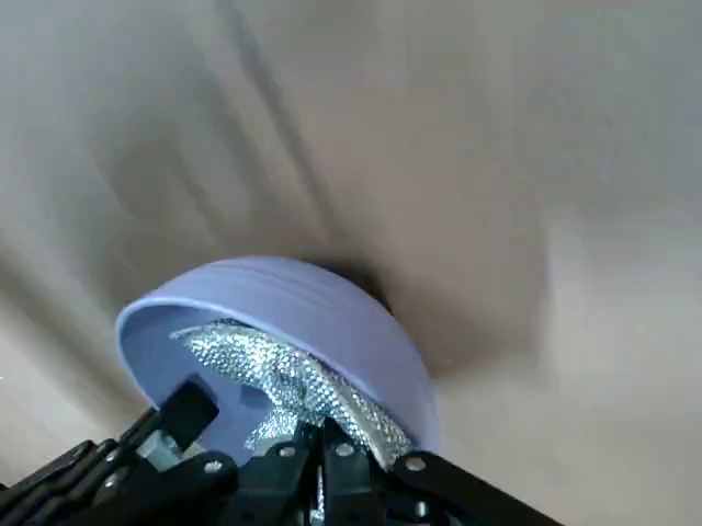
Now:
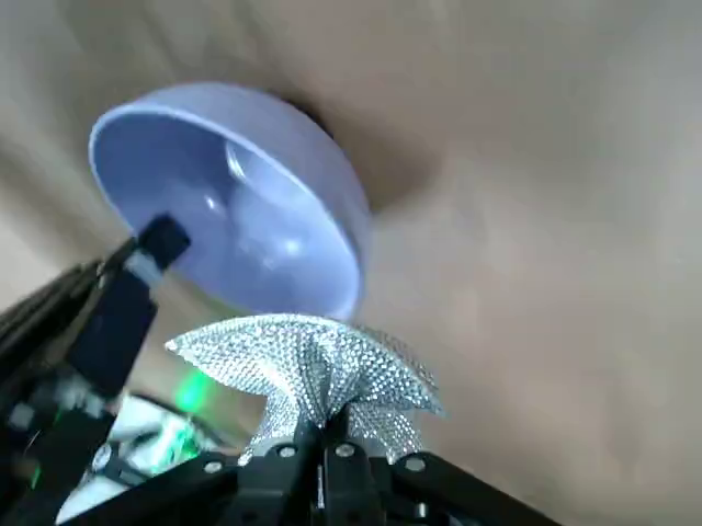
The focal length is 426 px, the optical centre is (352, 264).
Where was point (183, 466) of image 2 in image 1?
on the gripper
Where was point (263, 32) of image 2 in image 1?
[315, 200]
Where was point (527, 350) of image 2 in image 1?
out of view
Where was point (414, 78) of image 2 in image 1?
[488, 245]
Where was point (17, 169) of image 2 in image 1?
[54, 317]
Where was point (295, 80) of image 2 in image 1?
[349, 245]
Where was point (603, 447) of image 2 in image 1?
out of view
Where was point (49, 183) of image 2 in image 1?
[84, 331]
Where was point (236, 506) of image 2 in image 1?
on the gripper
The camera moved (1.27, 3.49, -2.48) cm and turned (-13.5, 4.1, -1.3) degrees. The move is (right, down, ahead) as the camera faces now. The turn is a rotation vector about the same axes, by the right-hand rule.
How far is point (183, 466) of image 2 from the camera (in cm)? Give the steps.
In image 1: it moves with the camera, so can't triangulate
Depth ≈ 10.4 cm
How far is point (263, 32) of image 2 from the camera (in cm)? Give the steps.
In image 1: (315, 200)
Lens distortion: small
Without the rotation = (315, 200) rotated by (13.5, -4.1, 1.3) degrees = (283, 89)
Parallax in y = 89 - 32 = 57 px
Pixels from centre = 89 - 264 = -175 px
Depth = (focal length × move down - pixels from centre × move ahead) / parallax = (426 × 3.49 - (-175) × (-2.48)) / 57 = (1486.74 - 434) / 57 = 1052.74 / 57 = 18.5 cm
